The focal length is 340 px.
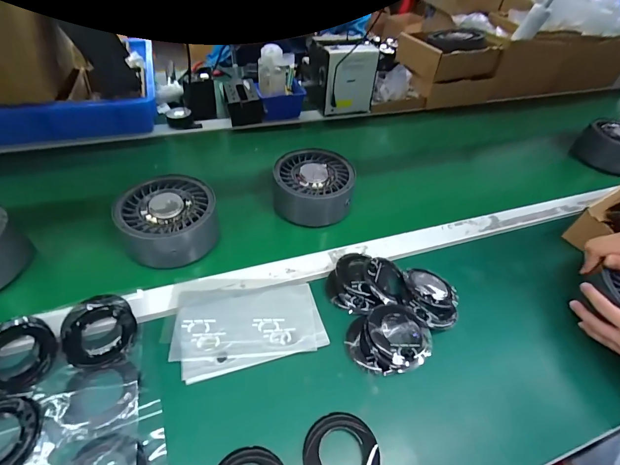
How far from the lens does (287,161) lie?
594 mm

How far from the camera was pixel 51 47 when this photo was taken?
62.1cm

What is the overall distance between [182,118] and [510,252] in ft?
2.334

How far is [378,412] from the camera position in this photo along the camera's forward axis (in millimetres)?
382

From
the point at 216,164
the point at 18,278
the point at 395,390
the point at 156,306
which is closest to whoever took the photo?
the point at 395,390

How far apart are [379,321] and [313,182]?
0.841ft

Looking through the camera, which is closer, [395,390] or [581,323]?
[395,390]

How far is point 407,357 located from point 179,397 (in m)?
0.265

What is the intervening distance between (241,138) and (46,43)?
0.396 metres

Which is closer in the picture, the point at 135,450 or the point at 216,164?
the point at 135,450

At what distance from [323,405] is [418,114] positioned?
0.841 metres

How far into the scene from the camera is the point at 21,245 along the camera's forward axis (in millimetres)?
475

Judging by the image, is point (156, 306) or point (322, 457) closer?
point (322, 457)

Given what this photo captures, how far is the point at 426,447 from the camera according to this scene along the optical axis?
365 mm

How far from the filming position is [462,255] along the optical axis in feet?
1.851

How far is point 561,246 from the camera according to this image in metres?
0.594

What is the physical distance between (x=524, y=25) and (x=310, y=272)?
879 mm

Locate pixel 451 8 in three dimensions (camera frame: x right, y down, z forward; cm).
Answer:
(42.5, -67.3, 101.1)

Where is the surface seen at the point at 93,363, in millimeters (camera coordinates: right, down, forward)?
(-249, 151, 388)

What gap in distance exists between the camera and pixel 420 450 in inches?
14.20

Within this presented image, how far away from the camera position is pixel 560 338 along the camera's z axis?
504 millimetres

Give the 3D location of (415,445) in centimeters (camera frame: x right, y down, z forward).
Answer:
(11.4, 23.0, 36.4)

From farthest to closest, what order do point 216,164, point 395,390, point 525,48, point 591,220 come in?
point 525,48, point 216,164, point 591,220, point 395,390
